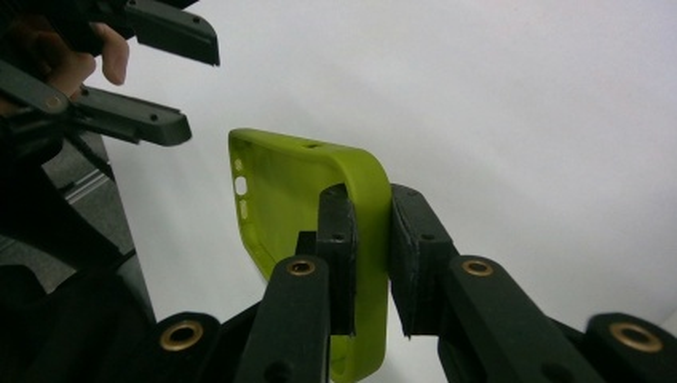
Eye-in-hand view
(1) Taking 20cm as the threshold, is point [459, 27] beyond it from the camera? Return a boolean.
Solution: True
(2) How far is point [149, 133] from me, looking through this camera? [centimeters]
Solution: 15cm
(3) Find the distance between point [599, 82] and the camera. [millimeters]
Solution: 268mm
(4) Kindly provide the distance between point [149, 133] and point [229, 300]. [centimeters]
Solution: 14cm
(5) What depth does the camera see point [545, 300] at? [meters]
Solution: 0.20m
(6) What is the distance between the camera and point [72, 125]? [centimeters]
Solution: 14cm
